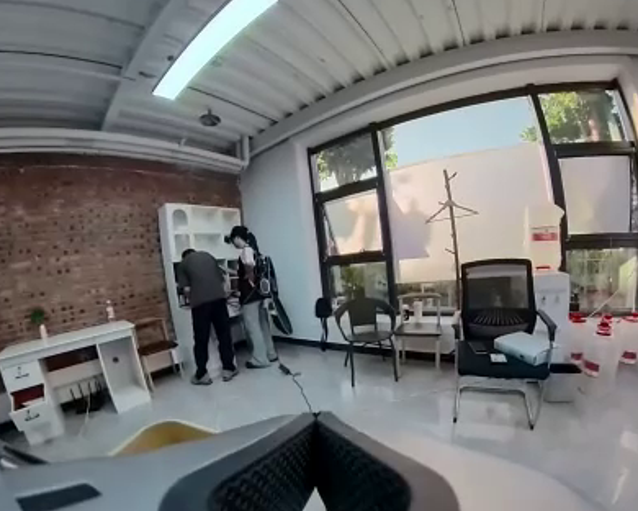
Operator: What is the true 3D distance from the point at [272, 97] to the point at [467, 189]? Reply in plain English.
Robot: distance from the point at [272, 97] to the point at [467, 189] is roughly 2.13 m
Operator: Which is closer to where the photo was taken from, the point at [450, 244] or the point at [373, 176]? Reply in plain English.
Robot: In this photo, of the point at [450, 244] and the point at [373, 176], the one closer to the camera is the point at [450, 244].
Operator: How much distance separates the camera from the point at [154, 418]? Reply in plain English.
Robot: The point at [154, 418] has a depth from the camera of 1.41 m.
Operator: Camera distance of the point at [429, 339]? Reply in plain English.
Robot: The scene depth at the point at [429, 339] is 2.04 m.
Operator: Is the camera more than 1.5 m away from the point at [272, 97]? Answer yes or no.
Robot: Yes.
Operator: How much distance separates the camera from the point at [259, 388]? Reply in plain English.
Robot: The point at [259, 388] has a depth from the camera of 1.86 m.
